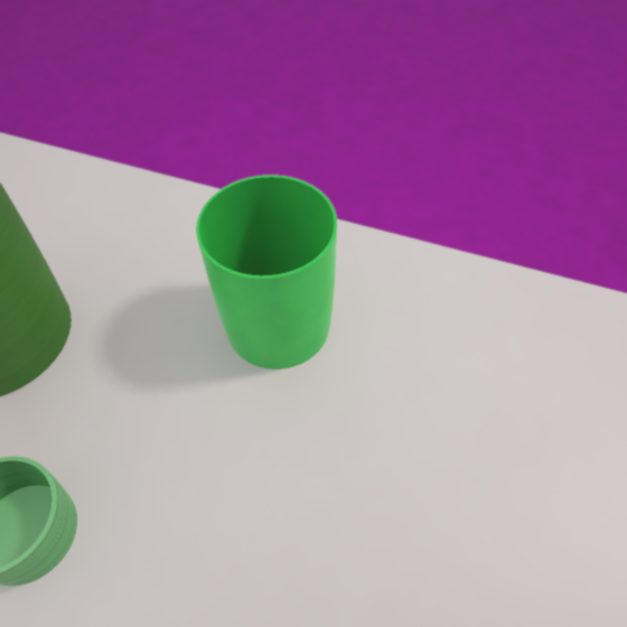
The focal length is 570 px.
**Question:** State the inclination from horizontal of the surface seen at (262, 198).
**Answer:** 90°

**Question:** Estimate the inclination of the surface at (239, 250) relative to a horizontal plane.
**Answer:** 89°

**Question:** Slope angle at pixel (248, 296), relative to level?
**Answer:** 90°

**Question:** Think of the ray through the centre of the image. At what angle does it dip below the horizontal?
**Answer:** 55°

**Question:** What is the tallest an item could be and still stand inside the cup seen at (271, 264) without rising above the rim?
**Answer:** 70 mm

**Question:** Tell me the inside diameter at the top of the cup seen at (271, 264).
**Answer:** 57 mm

